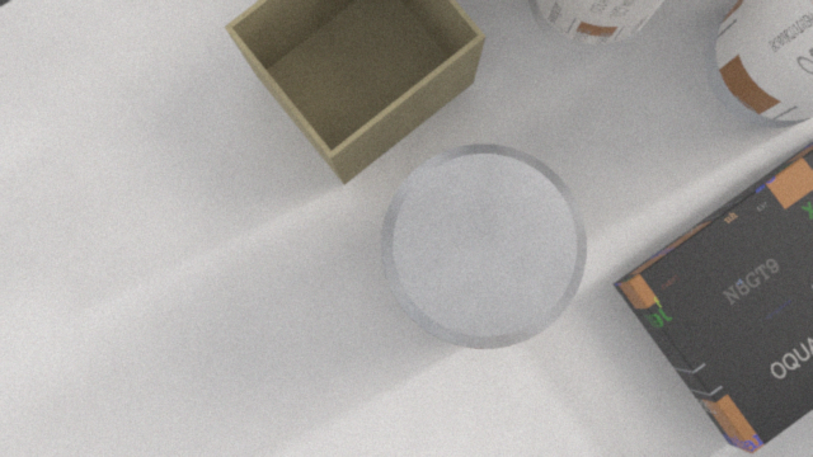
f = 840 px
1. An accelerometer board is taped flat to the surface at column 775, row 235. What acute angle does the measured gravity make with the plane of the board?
About 90°
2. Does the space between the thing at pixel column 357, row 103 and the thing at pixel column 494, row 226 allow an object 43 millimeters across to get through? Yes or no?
No
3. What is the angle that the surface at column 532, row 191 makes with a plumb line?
About 90°
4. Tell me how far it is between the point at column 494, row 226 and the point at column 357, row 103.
About 148 millimeters
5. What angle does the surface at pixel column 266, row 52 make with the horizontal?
About 90°
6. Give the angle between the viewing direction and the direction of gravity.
About 6°
